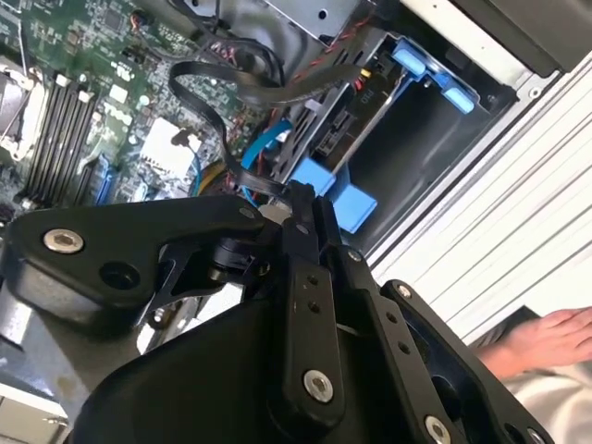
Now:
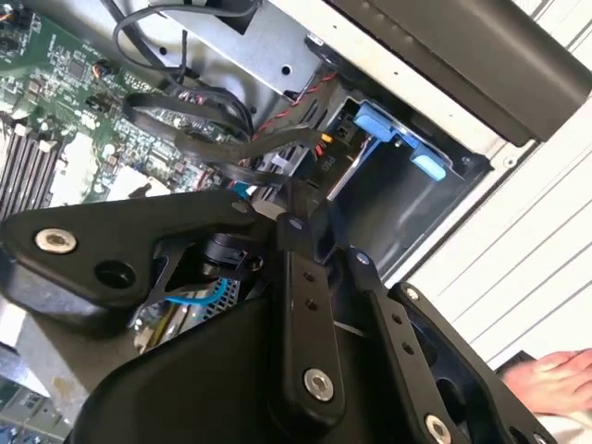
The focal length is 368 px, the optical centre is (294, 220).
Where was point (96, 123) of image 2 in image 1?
[131, 75]
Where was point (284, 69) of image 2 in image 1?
[321, 14]
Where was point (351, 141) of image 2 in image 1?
[388, 75]
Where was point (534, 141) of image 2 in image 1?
[558, 73]
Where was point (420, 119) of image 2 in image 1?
[453, 52]
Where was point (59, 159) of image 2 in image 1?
[96, 111]
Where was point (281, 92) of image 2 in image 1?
[316, 37]
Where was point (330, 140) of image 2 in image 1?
[369, 74]
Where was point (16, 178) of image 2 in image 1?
[55, 129]
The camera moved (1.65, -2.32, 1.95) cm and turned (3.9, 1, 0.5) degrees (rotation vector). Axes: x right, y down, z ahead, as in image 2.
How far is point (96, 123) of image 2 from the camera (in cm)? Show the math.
In image 1: (131, 75)
Lens distortion: small
Corrected for the turn = (131, 75) rotated by (-3.9, -1, -0.5) degrees = (126, 104)
Disparity in x = 126 - 96 = 30 px
Pixels from centre = 126 - 294 = -168 px
Depth = (focal length · move right - pixels from centre · move ahead) / disparity = (368 · 1.65 - (-168) · 1.95) / 30 = (607.2 - (-327.6)) / 30 = 934.8 / 30 = 31.2 cm
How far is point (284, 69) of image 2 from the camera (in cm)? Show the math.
In image 1: (321, 14)
Lens distortion: small
Corrected for the turn = (321, 14) rotated by (-3.9, -1, -0.5) degrees = (312, 46)
Disparity in x = 312 - 284 = 28 px
Pixels from centre = 312 - 294 = 18 px
Depth = (focal length · move right - pixels from centre · move ahead) / disparity = (368 · 1.65 - 18 · 1.95) / 28 = (607.2 - 35.1) / 28 = 572.1 / 28 = 20.4 cm
